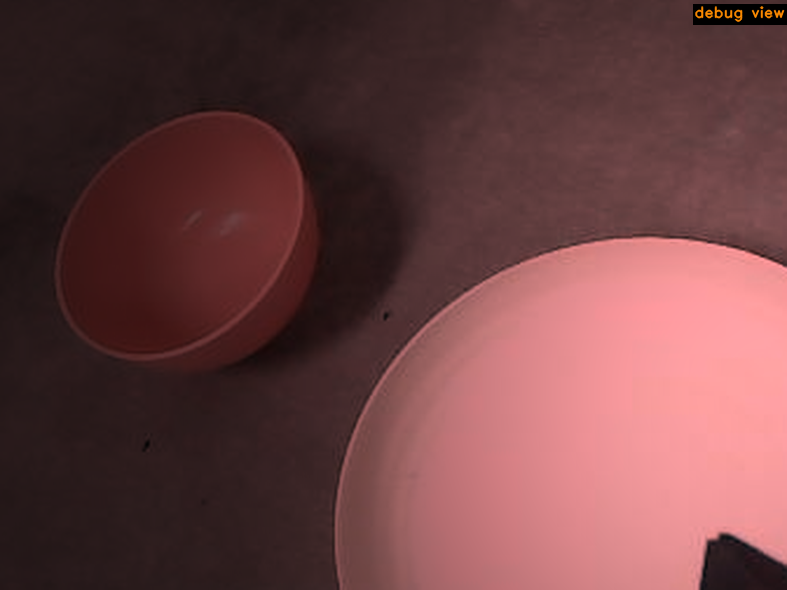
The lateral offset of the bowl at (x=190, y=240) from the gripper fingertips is 58 millimeters to the left.
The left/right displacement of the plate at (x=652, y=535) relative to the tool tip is 115 millimeters to the right.
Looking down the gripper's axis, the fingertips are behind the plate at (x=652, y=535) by 207 millimeters.
